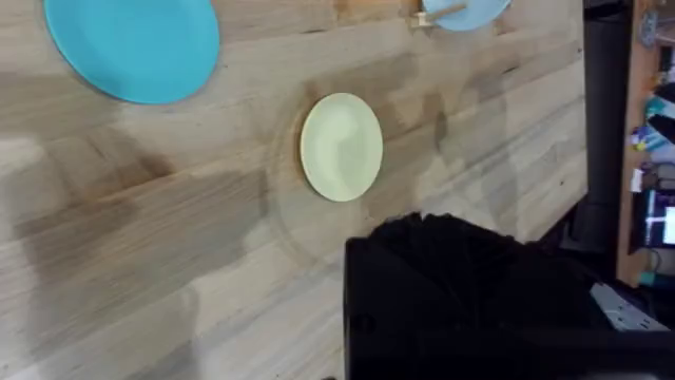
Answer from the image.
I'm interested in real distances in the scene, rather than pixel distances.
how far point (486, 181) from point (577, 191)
Around 414 millimetres.
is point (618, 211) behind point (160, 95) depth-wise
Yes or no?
Yes.
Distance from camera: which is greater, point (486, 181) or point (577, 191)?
Point (577, 191).
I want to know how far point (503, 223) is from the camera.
Around 672 millimetres.
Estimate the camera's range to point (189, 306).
Around 324 millimetres.
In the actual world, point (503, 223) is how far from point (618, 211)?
Around 1497 millimetres.
